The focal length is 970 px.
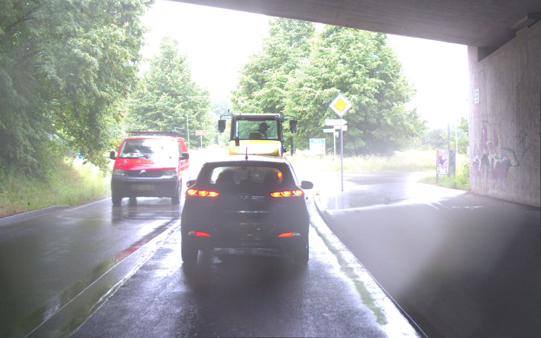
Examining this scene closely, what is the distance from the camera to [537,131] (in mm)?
22433

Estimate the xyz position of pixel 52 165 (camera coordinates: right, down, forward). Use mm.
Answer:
(-7306, 7, 32644)

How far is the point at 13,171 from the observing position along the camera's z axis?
97.3ft

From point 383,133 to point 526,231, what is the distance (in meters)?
44.9

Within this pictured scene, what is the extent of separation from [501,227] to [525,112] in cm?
710

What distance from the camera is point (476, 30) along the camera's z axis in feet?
81.5

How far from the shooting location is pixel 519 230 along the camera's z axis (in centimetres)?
1648

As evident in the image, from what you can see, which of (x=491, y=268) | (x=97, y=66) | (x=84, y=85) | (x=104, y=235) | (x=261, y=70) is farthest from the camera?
(x=261, y=70)

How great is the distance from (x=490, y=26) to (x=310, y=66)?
132ft

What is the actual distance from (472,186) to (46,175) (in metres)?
14.1

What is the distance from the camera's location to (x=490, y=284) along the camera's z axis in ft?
33.5

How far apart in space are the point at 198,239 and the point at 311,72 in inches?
1998

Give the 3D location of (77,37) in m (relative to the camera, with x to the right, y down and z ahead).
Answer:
(-5.22, -3.49, 26.39)

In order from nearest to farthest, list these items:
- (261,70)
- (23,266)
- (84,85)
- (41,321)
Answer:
1. (41,321)
2. (23,266)
3. (84,85)
4. (261,70)

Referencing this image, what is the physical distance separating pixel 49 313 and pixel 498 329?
4146 millimetres

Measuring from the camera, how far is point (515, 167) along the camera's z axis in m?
24.5

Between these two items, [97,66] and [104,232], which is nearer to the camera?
[104,232]

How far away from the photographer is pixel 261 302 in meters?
9.81

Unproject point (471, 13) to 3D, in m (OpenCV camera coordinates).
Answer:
(4.78, -3.56, 22.70)

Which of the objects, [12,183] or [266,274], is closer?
[266,274]

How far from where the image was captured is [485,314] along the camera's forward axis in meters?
8.40

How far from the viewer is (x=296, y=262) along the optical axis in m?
12.9

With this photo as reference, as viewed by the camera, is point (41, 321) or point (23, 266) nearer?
point (41, 321)
